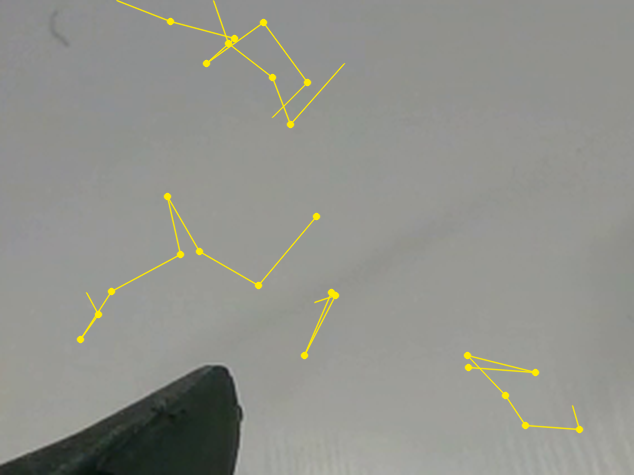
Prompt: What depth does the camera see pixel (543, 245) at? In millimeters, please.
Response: 355 mm

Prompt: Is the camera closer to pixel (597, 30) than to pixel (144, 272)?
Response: Yep

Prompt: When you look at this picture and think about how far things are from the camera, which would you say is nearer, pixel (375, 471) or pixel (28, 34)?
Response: Pixel (375, 471)

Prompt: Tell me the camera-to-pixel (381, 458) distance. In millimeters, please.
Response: 352 mm

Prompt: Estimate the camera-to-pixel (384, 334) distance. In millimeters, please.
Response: 376 mm

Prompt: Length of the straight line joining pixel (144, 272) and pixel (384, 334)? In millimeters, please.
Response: 145 mm

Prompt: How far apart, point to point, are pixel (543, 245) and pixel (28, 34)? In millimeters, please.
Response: 391 mm

